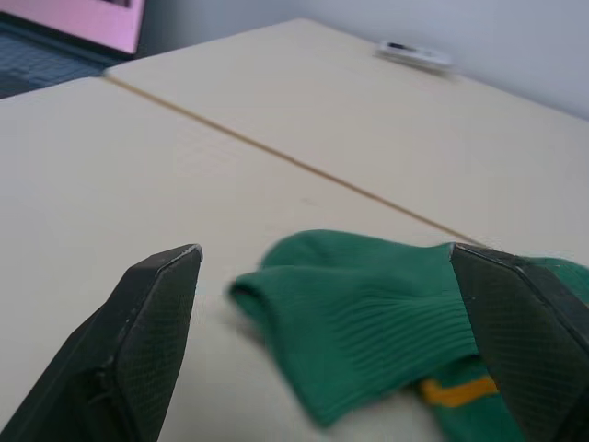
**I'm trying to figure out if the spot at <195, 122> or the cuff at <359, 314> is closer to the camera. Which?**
cuff at <359, 314>

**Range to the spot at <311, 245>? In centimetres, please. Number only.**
18.9

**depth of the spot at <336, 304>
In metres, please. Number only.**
0.148

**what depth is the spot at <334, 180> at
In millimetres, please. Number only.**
284

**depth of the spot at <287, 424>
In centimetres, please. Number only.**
12.7

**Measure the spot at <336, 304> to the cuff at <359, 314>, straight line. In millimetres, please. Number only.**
10

